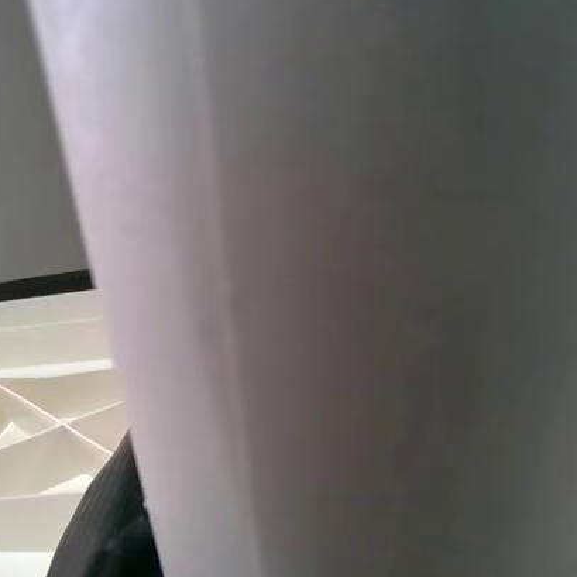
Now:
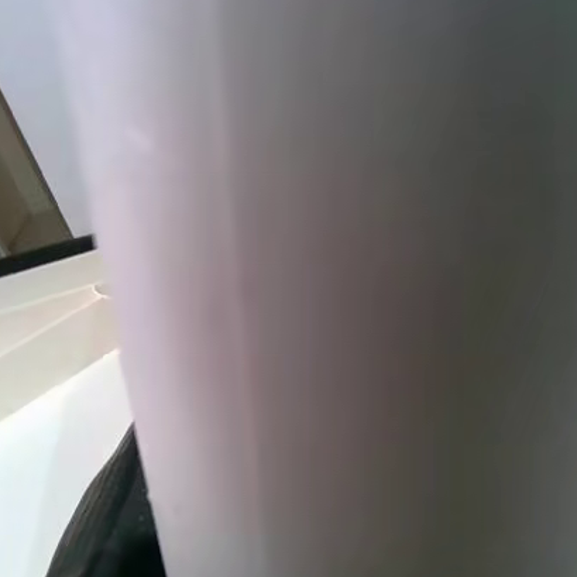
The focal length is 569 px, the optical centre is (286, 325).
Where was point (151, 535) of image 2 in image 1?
on the gripper
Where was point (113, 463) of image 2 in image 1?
on the gripper
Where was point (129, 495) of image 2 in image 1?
on the gripper
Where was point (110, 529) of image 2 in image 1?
on the gripper
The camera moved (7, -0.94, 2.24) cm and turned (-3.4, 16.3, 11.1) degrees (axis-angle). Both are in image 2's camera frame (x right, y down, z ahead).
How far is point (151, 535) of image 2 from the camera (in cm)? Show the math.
Match in image 1: it moves with the camera, so can't triangulate
Depth by eye ~ 6.1 cm
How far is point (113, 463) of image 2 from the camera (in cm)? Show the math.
Match in image 1: it moves with the camera, so can't triangulate
Depth by eye ~ 7.1 cm
